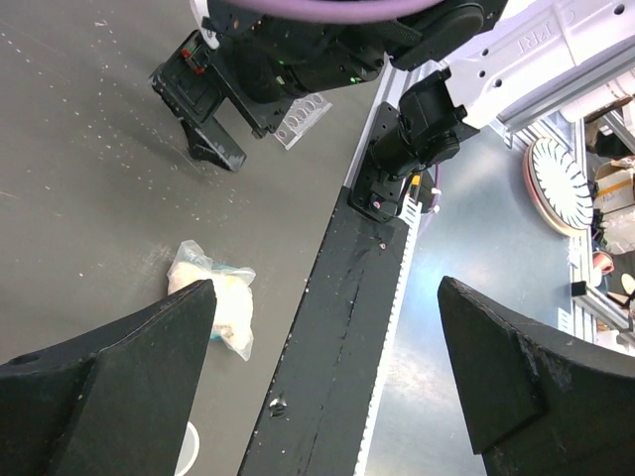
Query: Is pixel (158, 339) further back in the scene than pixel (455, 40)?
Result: No.
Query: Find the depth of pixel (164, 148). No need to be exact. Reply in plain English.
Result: Approximately 38 centimeters.
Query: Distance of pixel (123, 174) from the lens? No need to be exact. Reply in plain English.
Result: Pixel (123, 174) sits about 36 centimeters away.
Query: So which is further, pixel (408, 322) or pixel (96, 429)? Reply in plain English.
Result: Pixel (408, 322), it's more distant.
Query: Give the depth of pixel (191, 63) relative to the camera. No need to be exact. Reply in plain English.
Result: About 29 centimeters from the camera.
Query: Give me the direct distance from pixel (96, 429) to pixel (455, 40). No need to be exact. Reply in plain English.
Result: Straight line: 25 centimeters.
